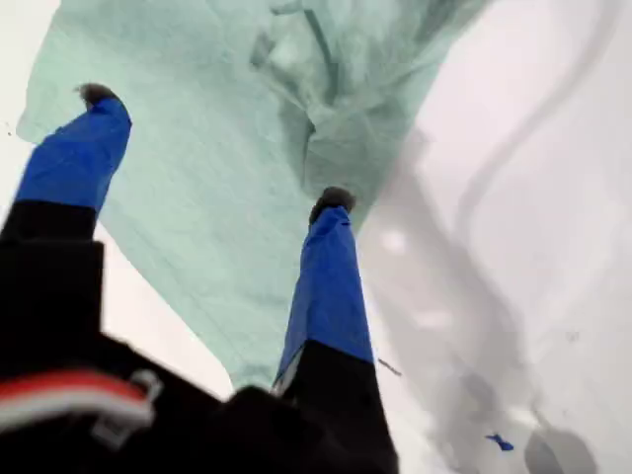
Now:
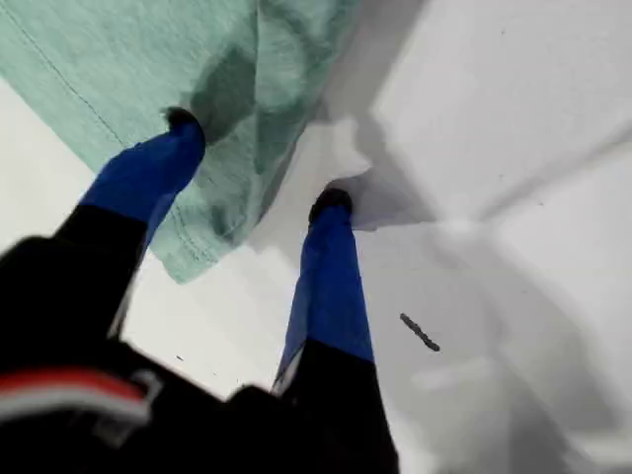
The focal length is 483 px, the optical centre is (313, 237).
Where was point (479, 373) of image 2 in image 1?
[428, 346]
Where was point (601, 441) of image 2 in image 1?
[504, 374]
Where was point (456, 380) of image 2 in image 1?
[419, 355]
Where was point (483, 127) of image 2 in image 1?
[383, 214]
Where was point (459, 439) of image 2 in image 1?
[435, 401]
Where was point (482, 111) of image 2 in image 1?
[380, 208]
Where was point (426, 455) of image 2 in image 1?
[422, 423]
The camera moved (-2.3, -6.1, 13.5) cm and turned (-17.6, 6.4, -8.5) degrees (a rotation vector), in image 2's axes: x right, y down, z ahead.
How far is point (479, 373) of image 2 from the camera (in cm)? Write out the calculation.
In image 1: (428, 346)
Lens distortion: small
Corrected for the turn = (428, 346) rotated by (17.6, -6.4, 8.5) degrees = (364, 207)
Parallax in y = 207 - 373 = -166 px
Pixels from centre = 207 - 237 = -30 px
Depth = (focal length * move down - pixels from centre * move ahead) / parallax = (483 * (-6.1) - (-30) * 13.5) / (-166) = (-2946.3 - (-405)) / (-166) = -2541.3 / (-166) = 15.3 cm
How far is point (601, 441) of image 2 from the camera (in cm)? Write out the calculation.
In image 1: (504, 374)
Lens distortion: small
Corrected for the turn = (504, 374) rotated by (17.6, -6.4, 8.5) degrees = (427, 241)
Parallax in y = 241 - 441 = -200 px
Pixels from centre = 241 - 237 = 4 px
Depth = (focal length * move down - pixels from centre * move ahead) / parallax = (483 * (-6.1) - 4 * 13.5) / (-200) = (-2946.3 - 54) / (-200) = -3000.3 / (-200) = 15.0 cm
